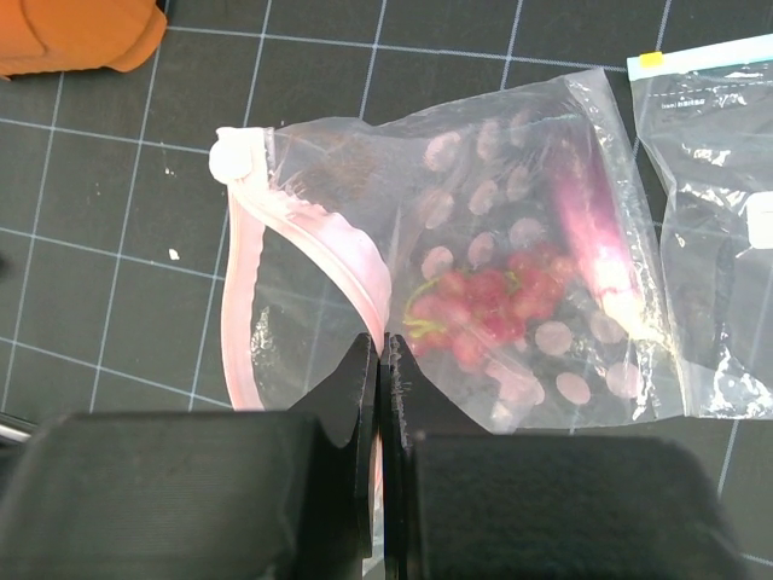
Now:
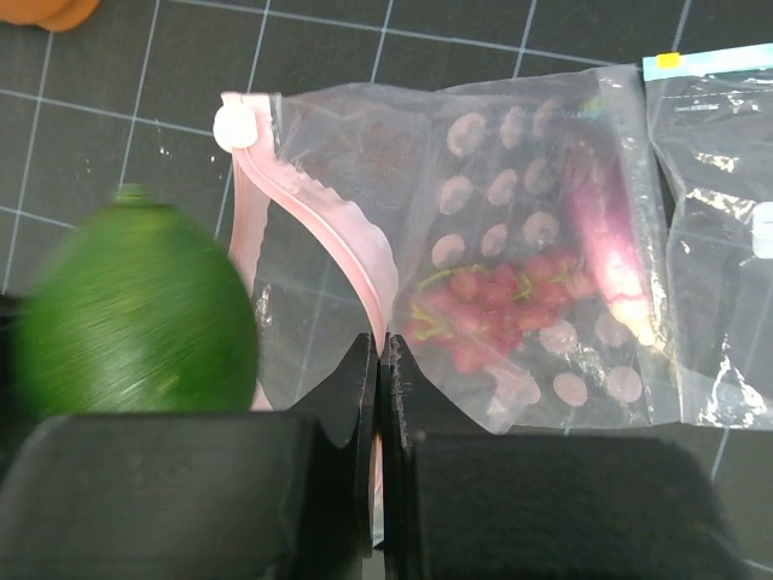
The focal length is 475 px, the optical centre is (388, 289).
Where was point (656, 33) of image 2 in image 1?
[639, 34]
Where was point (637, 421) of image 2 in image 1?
[641, 416]
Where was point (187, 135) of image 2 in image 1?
[191, 155]
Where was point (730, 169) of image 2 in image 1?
[720, 162]
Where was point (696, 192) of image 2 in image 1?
[687, 186]
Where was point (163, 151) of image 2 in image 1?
[168, 171]
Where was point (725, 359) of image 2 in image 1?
[724, 349]
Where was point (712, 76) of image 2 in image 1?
[695, 73]
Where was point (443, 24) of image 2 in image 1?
[432, 38]
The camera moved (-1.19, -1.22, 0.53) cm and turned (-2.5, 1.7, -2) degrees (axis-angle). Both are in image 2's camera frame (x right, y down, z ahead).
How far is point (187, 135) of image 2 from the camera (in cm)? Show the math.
Same point in image 1: (191, 155)
Lens distortion: small
Without the rotation = (191, 155) rotated by (2.5, -1.7, 2) degrees = (177, 123)
Parallax in y = 123 - 135 = -12 px
Pixels from centre = 123 - 289 = -166 px
Depth = (focal length * move down - pixels from centre * move ahead) / parallax = (475 * (-1.22) - (-166) * 0.53) / (-12) = (-579.5 - (-87.98)) / (-12) = -491.52 / (-12) = 41.0 cm
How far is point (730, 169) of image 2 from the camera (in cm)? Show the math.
Same point in image 1: (720, 162)
Lens distortion: small
Without the rotation = (720, 162) rotated by (2.5, -1.7, 2) degrees = (708, 154)
Parallax in x = 708 - 730 = -22 px
Pixels from centre = 708 - 388 = 320 px
Depth = (focal length * move right - pixels from centre * move ahead) / parallax = (475 * (-1.19) - 320 * 0.53) / (-22) = (-565.25 - 169.6) / (-22) = -734.85 / (-22) = 33.4 cm
